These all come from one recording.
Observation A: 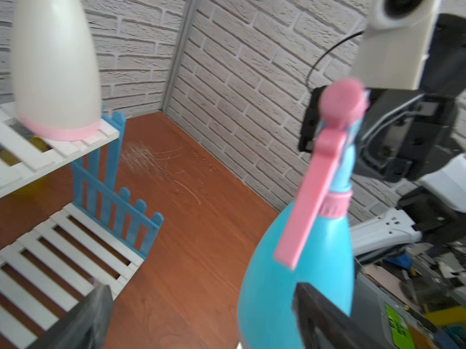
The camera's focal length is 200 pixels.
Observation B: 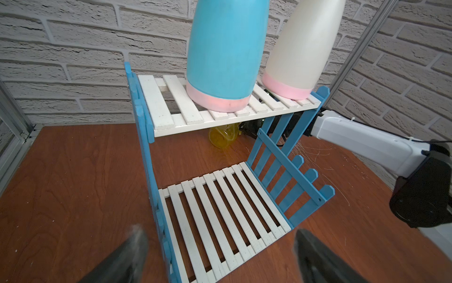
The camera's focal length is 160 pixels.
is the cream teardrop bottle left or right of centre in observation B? right
